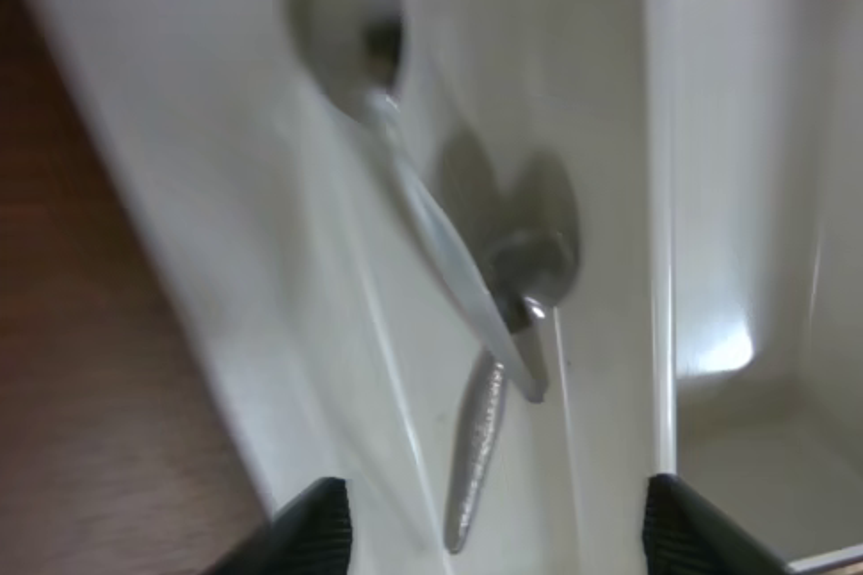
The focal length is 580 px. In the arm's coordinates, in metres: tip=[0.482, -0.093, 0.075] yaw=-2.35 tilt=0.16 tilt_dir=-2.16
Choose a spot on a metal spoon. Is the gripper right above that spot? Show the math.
Metal spoon: pixel (532, 262)
Where the gripper would land: (455, 305)
Offset right in the image: about 0.021 m
Offset up in the image: about 0.015 m
Image right, in the arm's axes = (cos(yaw), sin(yaw)) = (cos(-2.35), sin(-2.35)) = (-0.703, -0.711)
Image up, in the arm's axes = (-sin(yaw), cos(yaw)) = (0.711, -0.703)
Move = offset right * image right + offset up * image up = 0.021 * (-0.703, -0.711) + 0.015 * (0.711, -0.703) = (-0.004, -0.025) m
Goal = tip + move = (0.482, -0.093) + (-0.004, -0.025) = (0.478, -0.118) m
Length of the move = sqrt((-0.004)^2 + (-0.025)^2) = 0.025 m
Lined up (within 0.02 m)? 0.025 >= 0.02, so no
